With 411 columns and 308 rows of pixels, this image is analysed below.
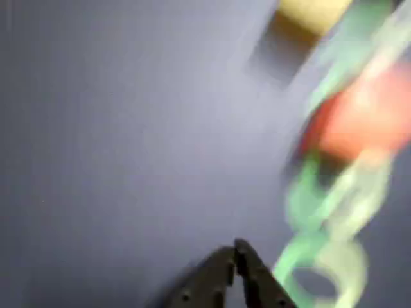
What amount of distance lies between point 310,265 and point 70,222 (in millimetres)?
115

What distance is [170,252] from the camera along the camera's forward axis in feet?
0.342

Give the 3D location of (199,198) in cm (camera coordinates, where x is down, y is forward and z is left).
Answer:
(2.1, 10.9, 0.2)

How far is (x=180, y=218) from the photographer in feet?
0.350

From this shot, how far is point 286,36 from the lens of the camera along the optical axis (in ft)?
0.382

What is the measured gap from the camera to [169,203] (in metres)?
0.107

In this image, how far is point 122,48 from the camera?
114mm

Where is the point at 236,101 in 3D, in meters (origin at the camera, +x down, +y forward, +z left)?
(-0.029, 0.116, -0.017)

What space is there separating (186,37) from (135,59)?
2.9cm

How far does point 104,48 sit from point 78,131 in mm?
45

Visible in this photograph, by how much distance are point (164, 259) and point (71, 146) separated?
0.069m

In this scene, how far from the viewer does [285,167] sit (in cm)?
11.3

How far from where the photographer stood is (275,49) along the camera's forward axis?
0.120m

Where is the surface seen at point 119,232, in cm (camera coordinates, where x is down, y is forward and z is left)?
(3.5, 10.4, 3.9)

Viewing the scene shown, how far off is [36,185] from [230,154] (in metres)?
0.092

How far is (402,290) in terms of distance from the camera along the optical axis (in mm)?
109

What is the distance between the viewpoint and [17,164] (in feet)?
0.340

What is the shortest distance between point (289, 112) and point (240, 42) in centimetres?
4.5

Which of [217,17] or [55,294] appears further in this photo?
[217,17]
